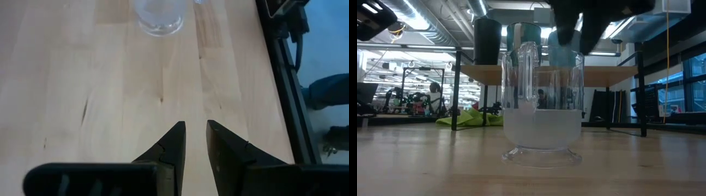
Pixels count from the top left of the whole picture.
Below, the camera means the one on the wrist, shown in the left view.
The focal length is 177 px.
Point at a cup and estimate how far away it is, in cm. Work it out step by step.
Location: (158, 13)
Edge pixels: (138, 18), (182, 18)
Apparent span = 182 − 138 = 44 px
Real span ≈ 6.3 cm
Distance = focal length × real span / apparent span = 177 × 6.3 / 44 = 25.3 cm
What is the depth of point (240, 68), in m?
0.232
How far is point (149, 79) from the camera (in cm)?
21.8
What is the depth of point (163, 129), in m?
0.199
